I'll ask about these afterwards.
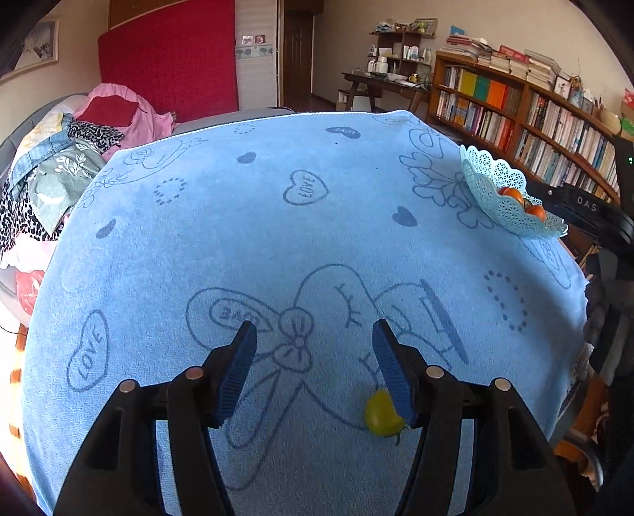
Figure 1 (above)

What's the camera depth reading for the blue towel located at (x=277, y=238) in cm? 23.7 centimeters
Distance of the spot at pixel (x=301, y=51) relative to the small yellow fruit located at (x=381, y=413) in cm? 592.2 centimeters
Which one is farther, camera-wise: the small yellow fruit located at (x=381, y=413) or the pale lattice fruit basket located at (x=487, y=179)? the pale lattice fruit basket
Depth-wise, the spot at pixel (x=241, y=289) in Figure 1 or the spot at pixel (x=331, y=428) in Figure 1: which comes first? the spot at pixel (x=331, y=428) in Figure 1
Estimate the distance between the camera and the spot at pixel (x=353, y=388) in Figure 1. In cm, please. 15.1 centimeters
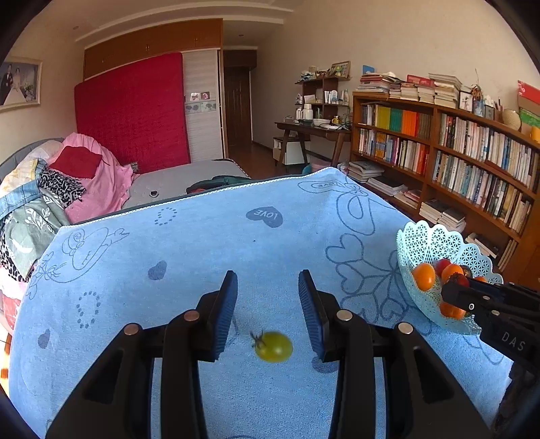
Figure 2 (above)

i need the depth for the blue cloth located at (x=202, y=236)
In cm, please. 34.1 centimeters
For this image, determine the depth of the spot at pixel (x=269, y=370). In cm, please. 16.3 centimeters
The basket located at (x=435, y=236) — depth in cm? 26.4 centimeters
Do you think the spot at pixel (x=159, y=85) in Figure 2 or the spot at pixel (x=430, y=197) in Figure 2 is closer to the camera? the spot at pixel (x=430, y=197) in Figure 2
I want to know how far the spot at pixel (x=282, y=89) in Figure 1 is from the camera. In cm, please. 279.0 centimeters
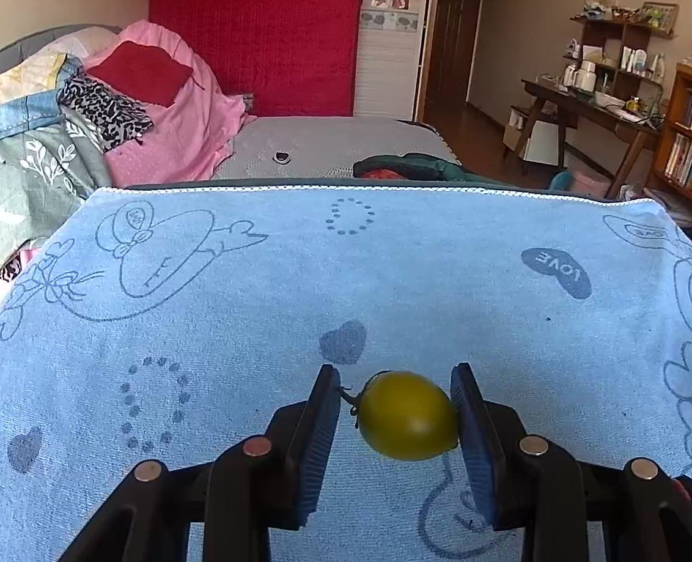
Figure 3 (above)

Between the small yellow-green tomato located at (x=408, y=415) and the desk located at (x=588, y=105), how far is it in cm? 204.9 centimeters
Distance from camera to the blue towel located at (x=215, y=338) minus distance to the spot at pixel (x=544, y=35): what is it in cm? -230.3 centimeters
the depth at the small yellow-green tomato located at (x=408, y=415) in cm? 10.0 centimeters
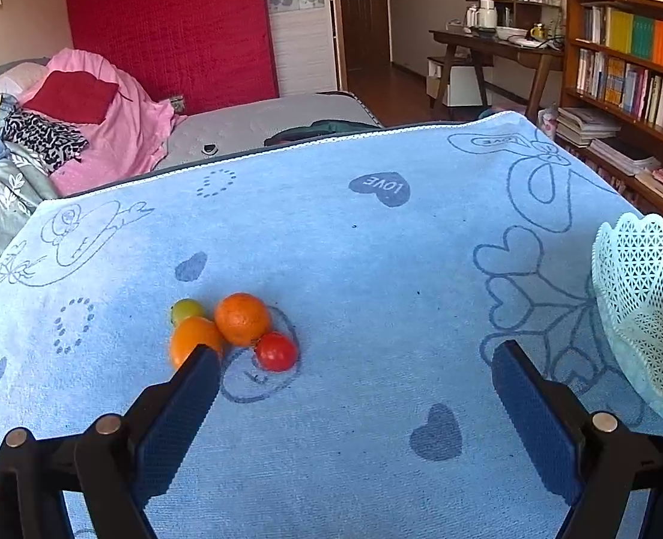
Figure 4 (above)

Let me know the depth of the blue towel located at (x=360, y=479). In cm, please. 18.1 centimeters
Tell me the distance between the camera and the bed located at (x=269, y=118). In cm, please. 176.9 centimeters
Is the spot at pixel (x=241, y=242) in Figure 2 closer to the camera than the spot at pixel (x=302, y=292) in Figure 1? no
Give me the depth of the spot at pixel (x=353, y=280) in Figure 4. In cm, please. 29.6 centimeters
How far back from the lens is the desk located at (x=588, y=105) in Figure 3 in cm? 147.5 centimeters
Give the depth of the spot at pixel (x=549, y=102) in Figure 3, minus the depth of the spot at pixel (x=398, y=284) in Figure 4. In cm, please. 200.5 centimeters
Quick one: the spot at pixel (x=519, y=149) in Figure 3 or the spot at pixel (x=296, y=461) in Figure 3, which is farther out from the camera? the spot at pixel (x=519, y=149) in Figure 3
